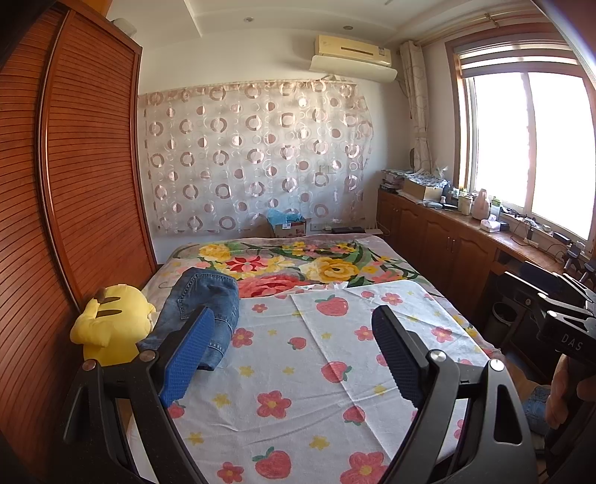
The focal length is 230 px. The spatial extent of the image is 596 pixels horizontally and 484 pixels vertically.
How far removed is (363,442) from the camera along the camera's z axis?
9.03 inches

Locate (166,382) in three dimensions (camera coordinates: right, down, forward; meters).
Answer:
(-0.045, 0.047, 0.064)

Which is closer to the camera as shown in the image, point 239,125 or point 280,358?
point 280,358

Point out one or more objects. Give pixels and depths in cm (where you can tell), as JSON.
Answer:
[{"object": "thin strawberry-print sheet", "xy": [328, 372], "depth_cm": 35.9}, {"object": "denim jeans", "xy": [204, 301]}, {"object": "fuzzy floral blanket", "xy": [298, 260], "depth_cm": 133.8}, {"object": "plush yellow toy", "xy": [108, 324], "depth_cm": 46.9}]

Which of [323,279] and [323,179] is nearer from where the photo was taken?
[323,279]

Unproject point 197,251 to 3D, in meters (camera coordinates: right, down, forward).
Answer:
(-0.600, -0.001, 1.402)

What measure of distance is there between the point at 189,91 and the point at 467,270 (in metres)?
2.670

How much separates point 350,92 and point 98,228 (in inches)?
90.16

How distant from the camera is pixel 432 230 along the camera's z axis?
1540mm

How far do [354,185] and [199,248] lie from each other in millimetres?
1573

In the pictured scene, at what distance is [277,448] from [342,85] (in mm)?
2482

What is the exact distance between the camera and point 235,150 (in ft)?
6.268

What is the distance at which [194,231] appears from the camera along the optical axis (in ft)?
7.020

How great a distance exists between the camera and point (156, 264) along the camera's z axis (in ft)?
4.254

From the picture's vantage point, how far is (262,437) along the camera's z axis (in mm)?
245

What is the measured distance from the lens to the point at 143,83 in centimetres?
145.0

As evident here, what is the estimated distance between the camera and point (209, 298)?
47.7 cm

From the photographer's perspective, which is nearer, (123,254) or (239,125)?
(123,254)
